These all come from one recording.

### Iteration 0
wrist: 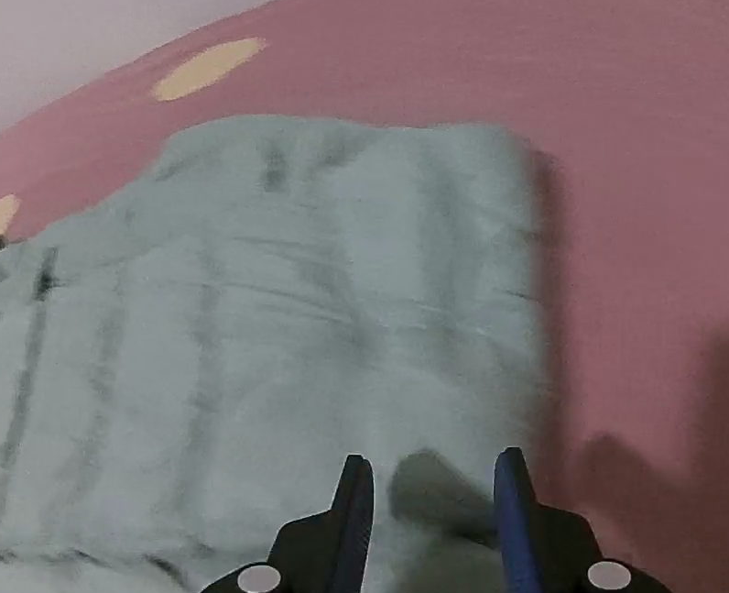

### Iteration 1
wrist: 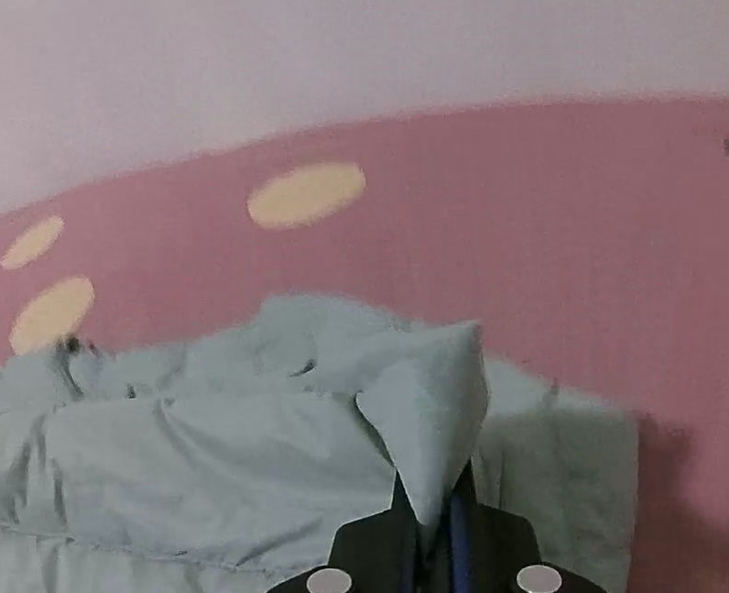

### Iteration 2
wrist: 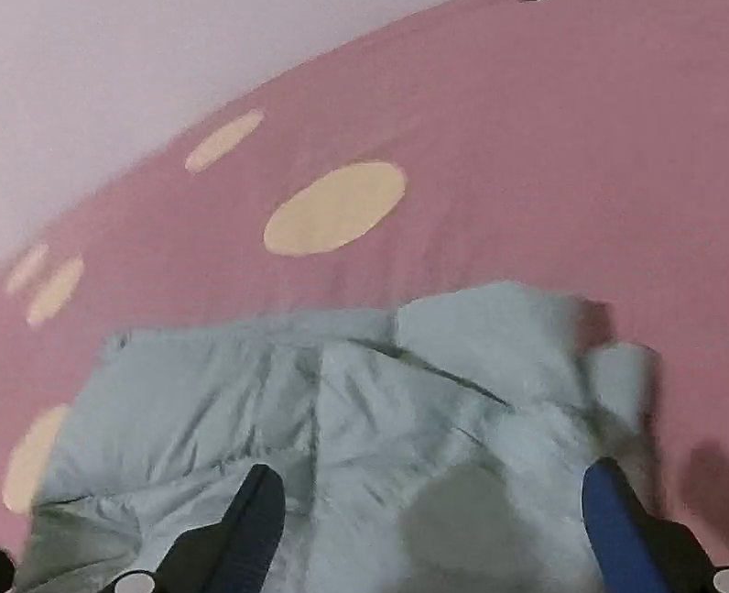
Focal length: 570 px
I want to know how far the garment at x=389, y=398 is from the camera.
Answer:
8.1 inches
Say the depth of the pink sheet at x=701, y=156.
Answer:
9.3 inches
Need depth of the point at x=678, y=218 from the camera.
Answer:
8.6 inches
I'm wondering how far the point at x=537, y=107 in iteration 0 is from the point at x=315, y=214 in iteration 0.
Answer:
5.2 inches
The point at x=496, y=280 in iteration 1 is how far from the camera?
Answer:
13.2 inches
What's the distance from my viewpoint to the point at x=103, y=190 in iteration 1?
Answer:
27.0 inches
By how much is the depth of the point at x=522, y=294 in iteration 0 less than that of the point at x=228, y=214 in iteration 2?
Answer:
10.5 inches
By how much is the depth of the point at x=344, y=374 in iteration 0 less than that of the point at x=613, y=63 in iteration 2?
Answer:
6.0 inches
